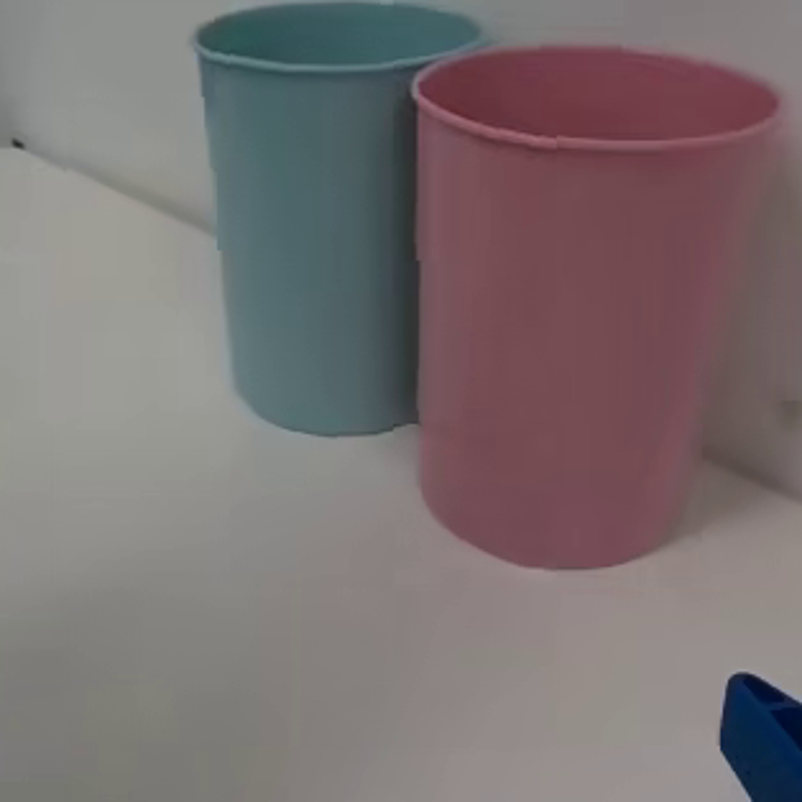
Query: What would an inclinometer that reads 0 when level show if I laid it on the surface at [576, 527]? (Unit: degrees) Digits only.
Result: 89
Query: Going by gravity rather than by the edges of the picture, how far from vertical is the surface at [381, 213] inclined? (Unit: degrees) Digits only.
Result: 4
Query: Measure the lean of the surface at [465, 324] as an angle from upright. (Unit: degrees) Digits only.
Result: 3
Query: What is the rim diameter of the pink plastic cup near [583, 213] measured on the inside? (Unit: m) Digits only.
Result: 0.152
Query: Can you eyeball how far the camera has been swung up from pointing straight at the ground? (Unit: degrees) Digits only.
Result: 58
